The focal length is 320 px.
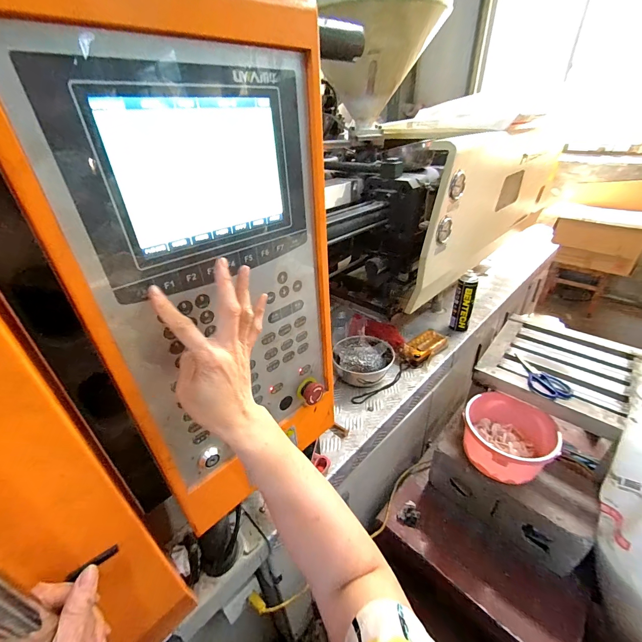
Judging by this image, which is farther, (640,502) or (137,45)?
(640,502)

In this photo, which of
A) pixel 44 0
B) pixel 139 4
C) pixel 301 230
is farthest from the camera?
pixel 301 230

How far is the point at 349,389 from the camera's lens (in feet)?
2.993

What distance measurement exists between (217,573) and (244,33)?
0.748m

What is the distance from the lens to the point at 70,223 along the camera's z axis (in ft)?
0.797

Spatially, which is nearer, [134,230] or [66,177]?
[66,177]

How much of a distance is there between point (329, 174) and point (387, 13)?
17.58 inches

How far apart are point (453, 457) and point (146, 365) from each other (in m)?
0.865

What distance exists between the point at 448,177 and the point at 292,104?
23.77 inches

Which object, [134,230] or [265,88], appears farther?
[265,88]

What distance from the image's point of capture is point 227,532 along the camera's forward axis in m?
0.553

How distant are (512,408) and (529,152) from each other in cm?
82.5

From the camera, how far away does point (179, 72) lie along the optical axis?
25.8cm

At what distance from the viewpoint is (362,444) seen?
765 millimetres

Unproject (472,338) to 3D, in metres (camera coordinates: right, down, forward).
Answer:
(0.548, 0.065, 1.150)

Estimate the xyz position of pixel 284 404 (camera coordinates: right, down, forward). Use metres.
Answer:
(-0.058, 0.133, 0.503)

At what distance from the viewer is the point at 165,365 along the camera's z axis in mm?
339

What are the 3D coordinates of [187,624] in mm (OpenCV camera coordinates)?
(-217, 494, 516)

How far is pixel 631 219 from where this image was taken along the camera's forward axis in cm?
208.5

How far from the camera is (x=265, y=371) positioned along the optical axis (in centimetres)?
44.7

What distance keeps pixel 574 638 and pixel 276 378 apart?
3.023 ft

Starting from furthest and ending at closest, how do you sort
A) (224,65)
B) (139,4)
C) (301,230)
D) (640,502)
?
(640,502)
(301,230)
(224,65)
(139,4)

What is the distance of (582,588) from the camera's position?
2.473ft
